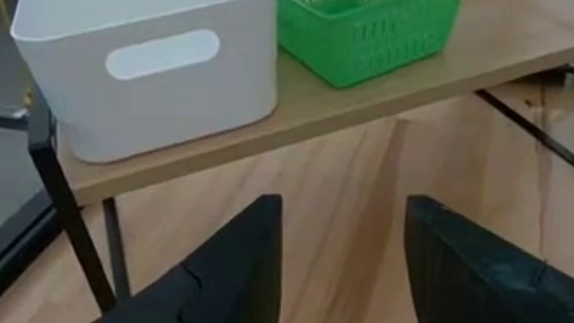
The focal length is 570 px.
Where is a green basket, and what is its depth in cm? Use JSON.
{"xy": [370, 32], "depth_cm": 34.0}
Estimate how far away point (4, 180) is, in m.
2.073
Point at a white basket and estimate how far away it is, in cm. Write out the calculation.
Location: (145, 41)
Endpoints: (27, 62), (273, 12)
Span in the image = √((273 − 27)² + (62 − 12)²) = 251 px
Physical span ≈ 12.3 cm
Distance from the camera = focal length × physical span / span in the image = 570 × 12.3 / 251 = 27.9 cm
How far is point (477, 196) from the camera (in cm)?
48.1
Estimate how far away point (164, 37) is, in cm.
27.5
